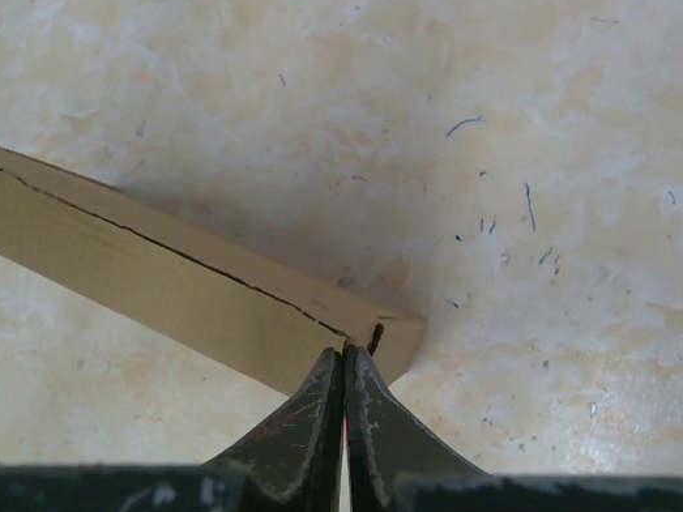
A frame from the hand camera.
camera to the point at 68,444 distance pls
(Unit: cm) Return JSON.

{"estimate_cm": 33.6}

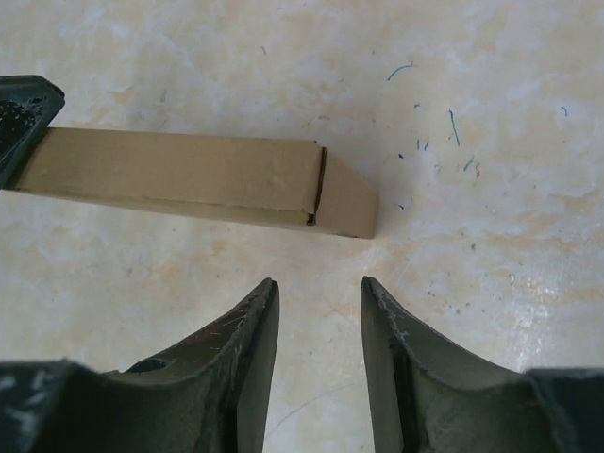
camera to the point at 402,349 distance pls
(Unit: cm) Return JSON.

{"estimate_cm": 8.2}

